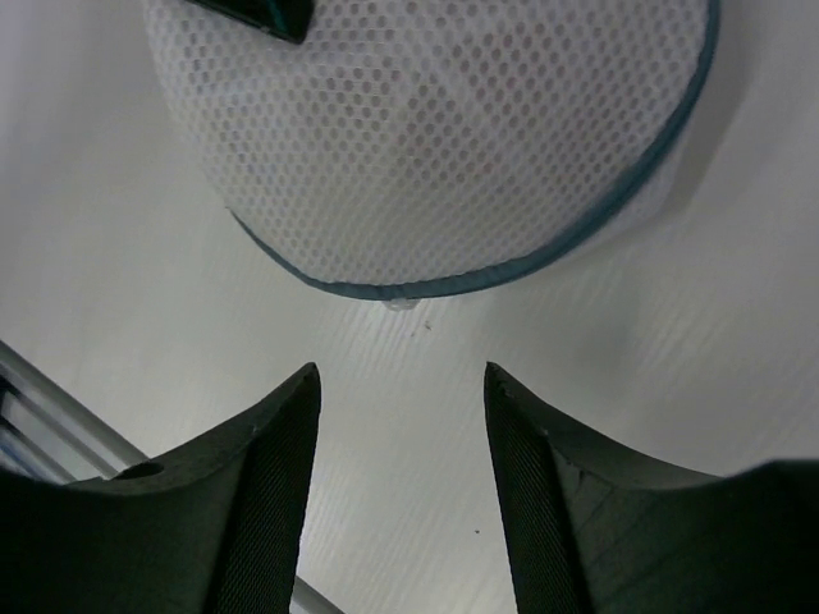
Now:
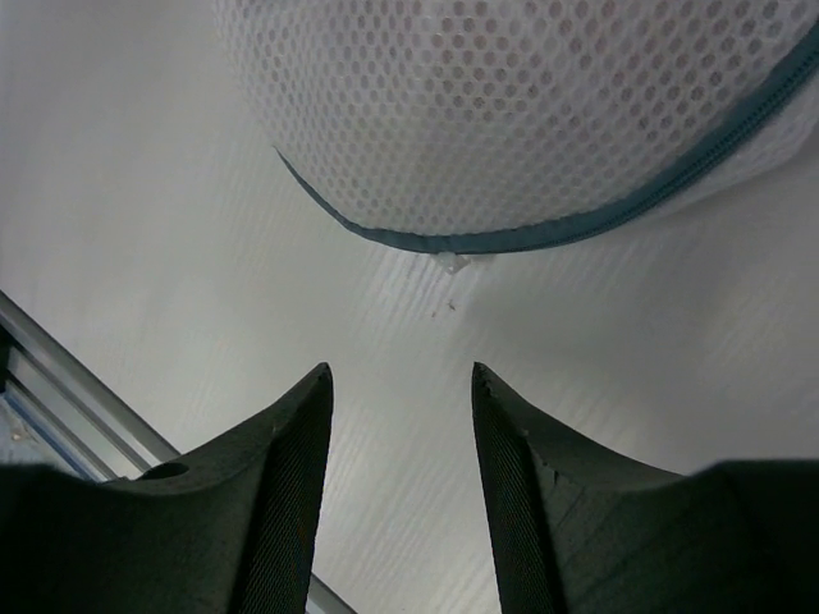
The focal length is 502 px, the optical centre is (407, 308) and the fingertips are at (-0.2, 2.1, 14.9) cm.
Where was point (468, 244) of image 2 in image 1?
[420, 289]
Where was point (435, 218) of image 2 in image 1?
[392, 269]
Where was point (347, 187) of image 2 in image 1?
[311, 247]
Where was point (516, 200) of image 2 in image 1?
[465, 251]
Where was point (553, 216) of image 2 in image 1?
[494, 263]
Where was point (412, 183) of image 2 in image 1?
[374, 241]
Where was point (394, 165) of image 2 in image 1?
[359, 226]
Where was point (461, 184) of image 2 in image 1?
[418, 240]
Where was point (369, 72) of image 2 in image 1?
[340, 148]
